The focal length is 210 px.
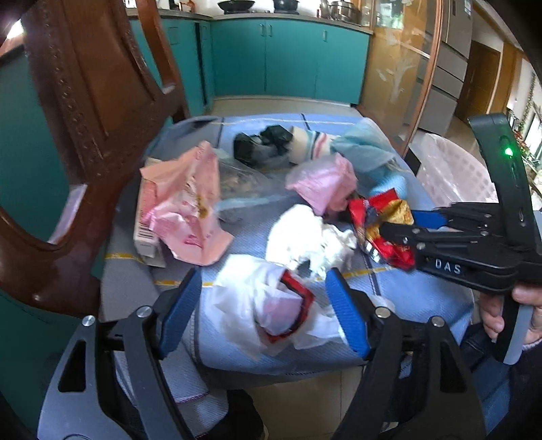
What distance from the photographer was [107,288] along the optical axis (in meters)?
0.124

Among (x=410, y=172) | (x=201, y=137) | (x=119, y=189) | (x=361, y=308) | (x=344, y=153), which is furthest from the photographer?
(x=201, y=137)

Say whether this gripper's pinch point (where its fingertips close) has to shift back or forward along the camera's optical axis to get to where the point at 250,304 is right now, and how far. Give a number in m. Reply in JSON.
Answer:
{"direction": "back", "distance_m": 0.020}

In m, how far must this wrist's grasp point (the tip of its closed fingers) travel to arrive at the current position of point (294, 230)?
0.049

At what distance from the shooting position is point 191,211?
0.581ft

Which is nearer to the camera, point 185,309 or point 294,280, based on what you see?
point 185,309

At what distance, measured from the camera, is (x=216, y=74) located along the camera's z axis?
4.537 ft

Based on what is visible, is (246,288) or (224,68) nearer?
(246,288)

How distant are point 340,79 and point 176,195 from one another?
5.924 feet

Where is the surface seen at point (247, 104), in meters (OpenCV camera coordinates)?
(-0.123, -0.891, 1.474)

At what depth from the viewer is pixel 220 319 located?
0.113 m

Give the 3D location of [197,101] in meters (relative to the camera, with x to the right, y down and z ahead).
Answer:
(-0.419, -0.752, 1.148)

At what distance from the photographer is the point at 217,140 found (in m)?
0.332

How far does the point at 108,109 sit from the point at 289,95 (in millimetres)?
1713

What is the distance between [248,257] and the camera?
0.482ft

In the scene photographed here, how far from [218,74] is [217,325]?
1801 mm

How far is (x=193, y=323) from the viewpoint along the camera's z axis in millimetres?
152

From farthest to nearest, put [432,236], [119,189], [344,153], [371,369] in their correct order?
[344,153] → [119,189] → [432,236] → [371,369]

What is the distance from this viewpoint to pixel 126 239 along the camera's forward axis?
161 mm

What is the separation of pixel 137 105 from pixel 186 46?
40.37 inches

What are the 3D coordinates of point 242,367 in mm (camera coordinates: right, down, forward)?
(-17, 123, 138)

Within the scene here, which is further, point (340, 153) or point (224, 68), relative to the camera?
point (224, 68)

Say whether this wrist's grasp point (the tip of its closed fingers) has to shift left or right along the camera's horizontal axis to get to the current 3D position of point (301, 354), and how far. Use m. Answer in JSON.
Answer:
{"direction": "right", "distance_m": 0.031}

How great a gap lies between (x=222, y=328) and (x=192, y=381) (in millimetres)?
71

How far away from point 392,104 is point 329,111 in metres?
0.535

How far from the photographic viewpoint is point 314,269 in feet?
0.507

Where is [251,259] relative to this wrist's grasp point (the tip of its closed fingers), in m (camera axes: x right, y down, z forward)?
(-0.008, -0.005, 0.012)
